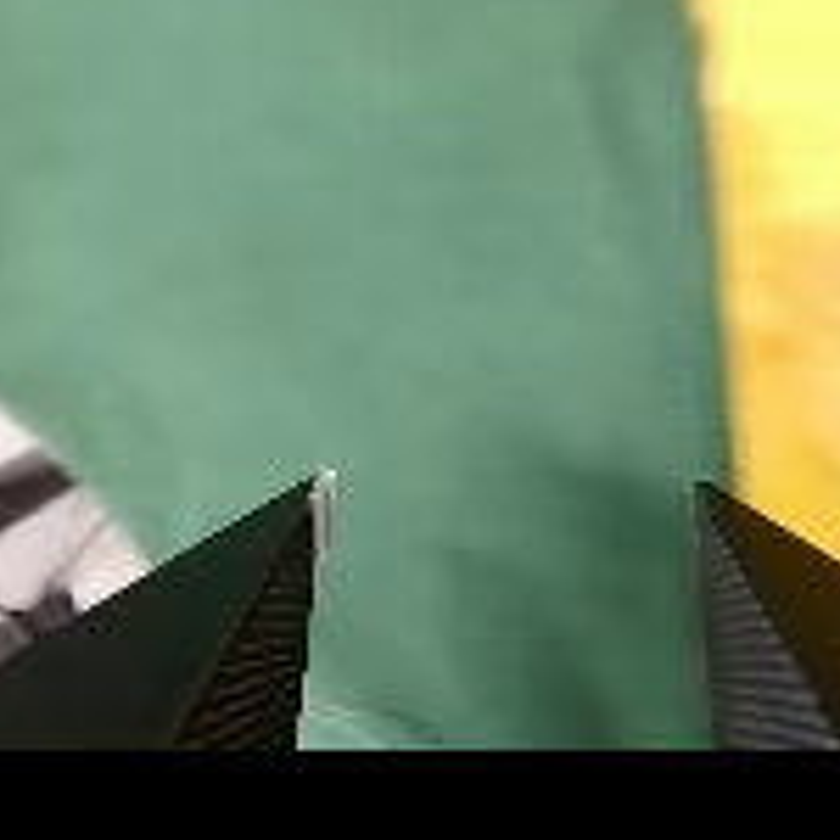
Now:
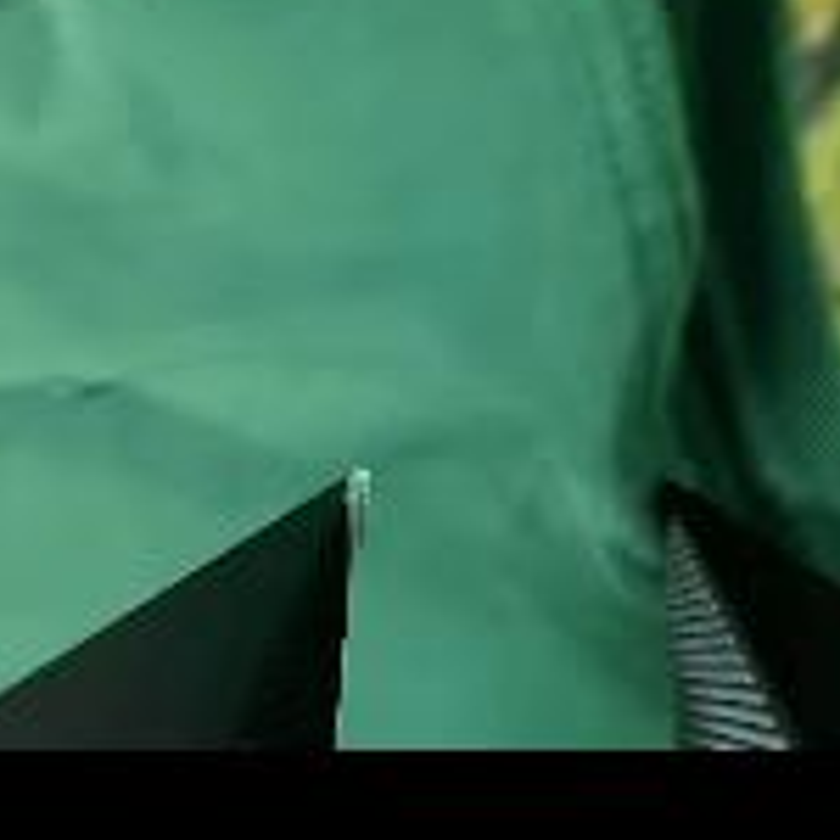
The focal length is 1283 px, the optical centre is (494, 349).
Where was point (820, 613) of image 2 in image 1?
on the gripper
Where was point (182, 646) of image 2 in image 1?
on the gripper
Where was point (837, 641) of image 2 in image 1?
on the gripper
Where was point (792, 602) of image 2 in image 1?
on the gripper
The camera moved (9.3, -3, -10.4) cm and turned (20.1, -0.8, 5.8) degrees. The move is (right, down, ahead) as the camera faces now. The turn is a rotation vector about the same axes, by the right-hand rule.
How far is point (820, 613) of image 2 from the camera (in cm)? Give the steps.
Match in image 1: it moves with the camera, so can't triangulate
Depth by eye ≈ 16.9 cm
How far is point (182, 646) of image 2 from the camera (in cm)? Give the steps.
Match in image 1: it moves with the camera, so can't triangulate
Depth by eye ≈ 15.6 cm
